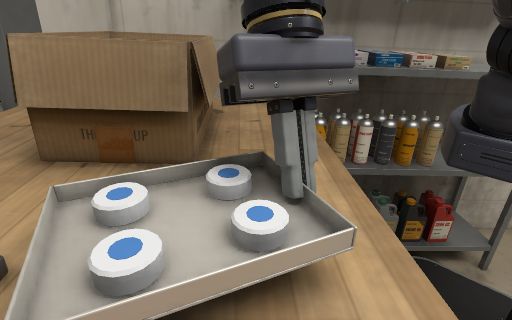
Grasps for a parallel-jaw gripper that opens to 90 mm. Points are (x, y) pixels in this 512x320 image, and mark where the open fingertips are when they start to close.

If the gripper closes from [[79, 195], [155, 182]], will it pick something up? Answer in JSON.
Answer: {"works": false, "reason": "misses"}

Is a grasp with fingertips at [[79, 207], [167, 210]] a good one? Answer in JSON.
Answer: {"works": true}

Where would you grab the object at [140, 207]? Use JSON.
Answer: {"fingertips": [[78, 219], [163, 199]]}

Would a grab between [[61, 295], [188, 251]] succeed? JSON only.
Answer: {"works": true}

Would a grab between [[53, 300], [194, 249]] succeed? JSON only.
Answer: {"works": true}

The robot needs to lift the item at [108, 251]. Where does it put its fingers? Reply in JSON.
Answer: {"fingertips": [[70, 286], [180, 250]]}

